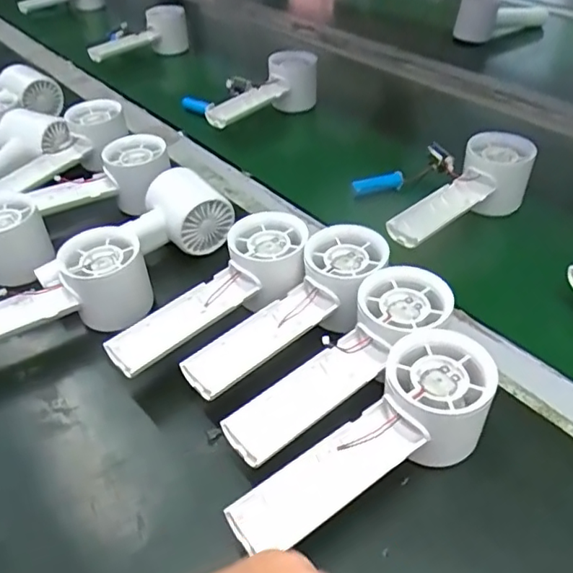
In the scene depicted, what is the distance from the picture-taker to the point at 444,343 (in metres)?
0.318

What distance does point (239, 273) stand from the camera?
39.0cm

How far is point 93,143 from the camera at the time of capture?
1.820 ft

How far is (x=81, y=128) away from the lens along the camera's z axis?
0.562 metres

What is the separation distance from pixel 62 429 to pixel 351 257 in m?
0.218

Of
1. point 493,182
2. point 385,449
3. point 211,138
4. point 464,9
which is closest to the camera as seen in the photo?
point 385,449

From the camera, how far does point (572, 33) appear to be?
89.0 centimetres

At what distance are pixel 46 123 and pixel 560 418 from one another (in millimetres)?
520

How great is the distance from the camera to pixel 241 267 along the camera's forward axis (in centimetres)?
39.2

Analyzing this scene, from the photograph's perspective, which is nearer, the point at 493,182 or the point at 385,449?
the point at 385,449

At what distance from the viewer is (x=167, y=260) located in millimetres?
476

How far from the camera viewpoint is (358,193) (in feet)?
1.742

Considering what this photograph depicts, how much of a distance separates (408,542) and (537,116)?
0.588 m

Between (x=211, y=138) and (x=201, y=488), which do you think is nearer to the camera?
(x=201, y=488)

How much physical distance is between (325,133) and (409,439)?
1.859 ft

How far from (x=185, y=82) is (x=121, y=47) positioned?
155mm

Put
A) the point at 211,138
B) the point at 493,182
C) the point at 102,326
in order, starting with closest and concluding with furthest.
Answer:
the point at 102,326 < the point at 493,182 < the point at 211,138

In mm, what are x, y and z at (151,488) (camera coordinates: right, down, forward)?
(-76, 114, 314)

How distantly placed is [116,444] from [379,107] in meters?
1.329

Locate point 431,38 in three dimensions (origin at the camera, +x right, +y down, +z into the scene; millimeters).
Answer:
(336, -575, 1292)

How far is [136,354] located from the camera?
0.377 metres

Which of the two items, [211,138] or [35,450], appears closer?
[35,450]

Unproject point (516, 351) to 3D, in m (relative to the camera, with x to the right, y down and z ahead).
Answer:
(0.155, 0.044, 0.377)
